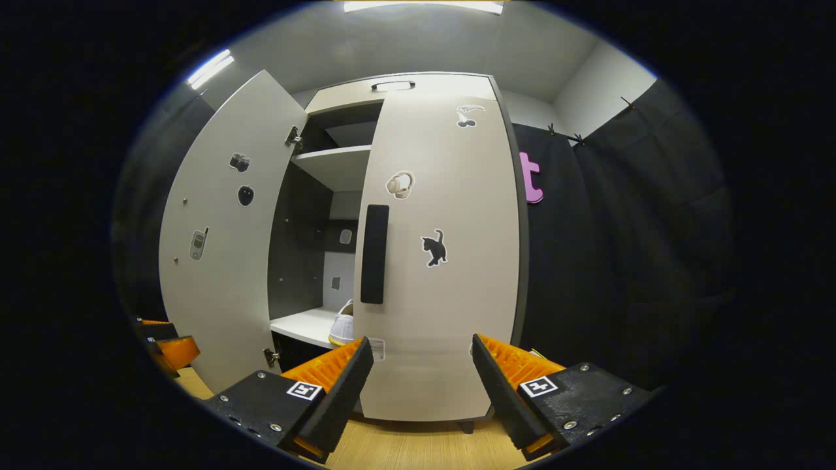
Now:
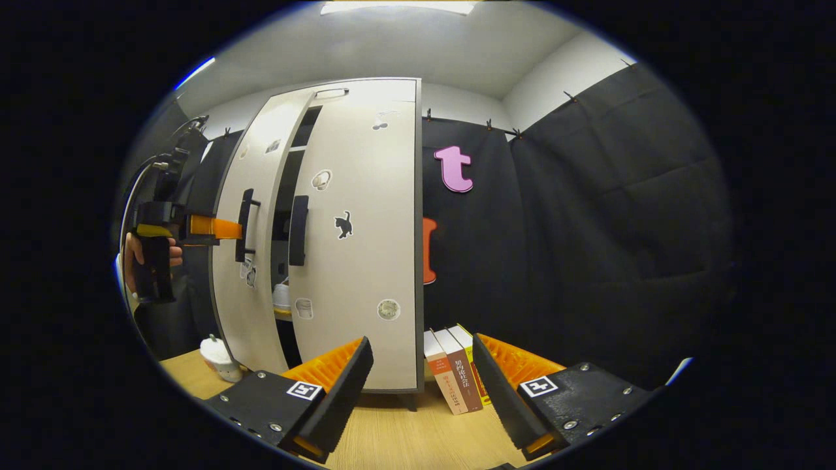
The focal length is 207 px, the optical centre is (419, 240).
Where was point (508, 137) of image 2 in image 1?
[571, 143]
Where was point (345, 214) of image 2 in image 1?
[436, 233]
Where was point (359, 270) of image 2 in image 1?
[452, 303]
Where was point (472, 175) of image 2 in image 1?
[541, 184]
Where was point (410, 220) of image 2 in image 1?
[515, 241]
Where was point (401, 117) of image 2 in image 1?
[487, 115]
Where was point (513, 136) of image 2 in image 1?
[576, 143]
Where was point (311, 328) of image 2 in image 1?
[380, 367]
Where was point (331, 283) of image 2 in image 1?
[413, 318]
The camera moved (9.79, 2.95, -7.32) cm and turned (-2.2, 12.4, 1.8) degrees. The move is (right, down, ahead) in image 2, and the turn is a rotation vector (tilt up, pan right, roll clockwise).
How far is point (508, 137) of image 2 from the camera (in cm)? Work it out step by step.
In image 1: (571, 143)
Lens distortion: too large to triangulate
Depth by eye ≈ 102.9 cm
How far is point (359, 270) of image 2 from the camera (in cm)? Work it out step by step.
In image 1: (452, 303)
Lens distortion: too large to triangulate
Depth by eye ≈ 36.7 cm
